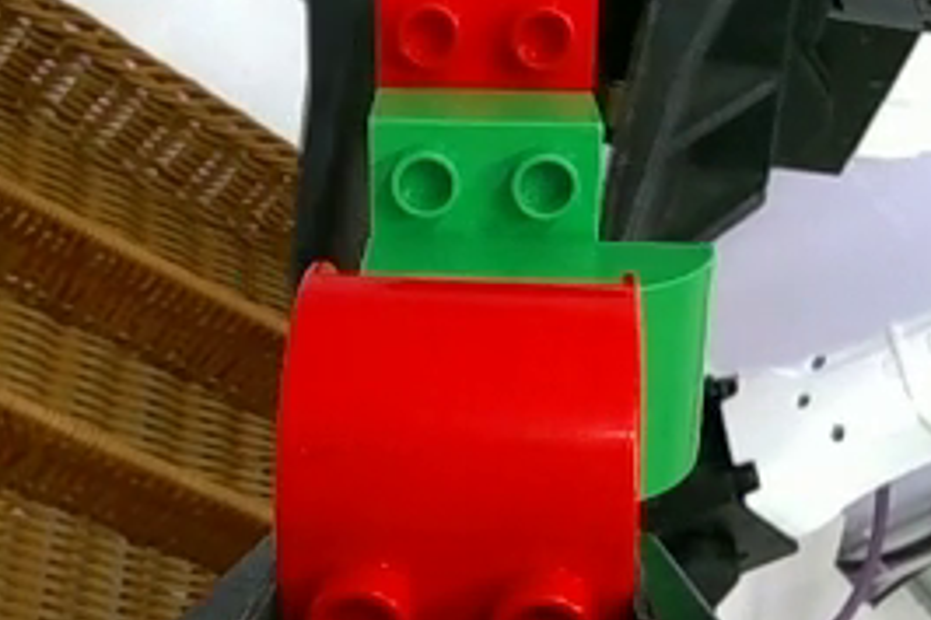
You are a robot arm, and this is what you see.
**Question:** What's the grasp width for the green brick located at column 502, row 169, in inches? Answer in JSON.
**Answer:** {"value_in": 0.6}

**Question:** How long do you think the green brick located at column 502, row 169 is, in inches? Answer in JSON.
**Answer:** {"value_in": 1.0}

